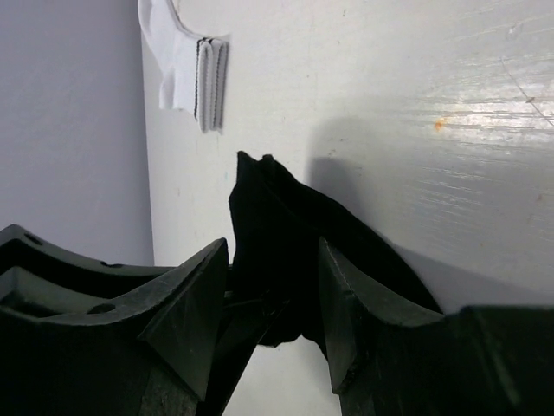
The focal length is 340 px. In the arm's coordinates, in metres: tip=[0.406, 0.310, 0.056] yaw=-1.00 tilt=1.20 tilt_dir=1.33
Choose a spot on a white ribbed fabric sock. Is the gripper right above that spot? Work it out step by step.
White ribbed fabric sock: at (191, 60)
Where the gripper would land: (271, 248)
Gap right in the image ≈ -0.211 m
Gap up in the image ≈ 0.133 m
Image right, in the arm's axes = (cos(yaw), sin(yaw)) = (cos(-1.00), sin(-1.00)) = (0.540, -0.841)
Image up, in the arm's axes = (-sin(yaw), cos(yaw)) = (0.841, 0.540)
Move = gap right * image right + gap up * image up = -0.211 * (0.540, -0.841) + 0.133 * (0.841, 0.540) = (-0.002, 0.249) m
Goal = tip + move = (0.406, 0.310) + (-0.002, 0.249) = (0.404, 0.559) m
Distance to move = sqrt((-0.002)^2 + 0.249^2) = 0.249 m
Lined up (within 0.02 m)? 0.249 >= 0.02, so no
